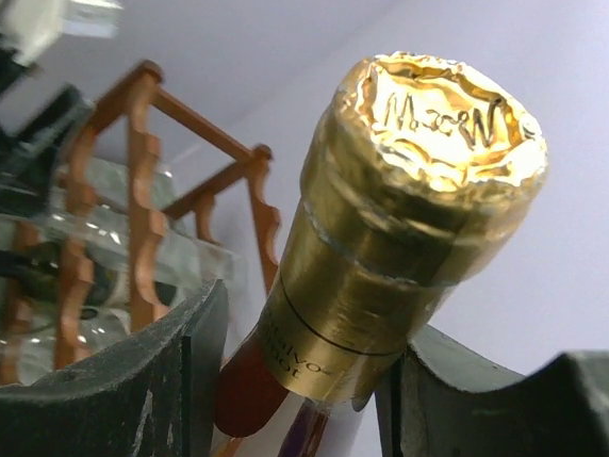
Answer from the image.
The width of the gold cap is 34mm.
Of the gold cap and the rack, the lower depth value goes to the gold cap.
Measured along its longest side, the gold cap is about 79mm.
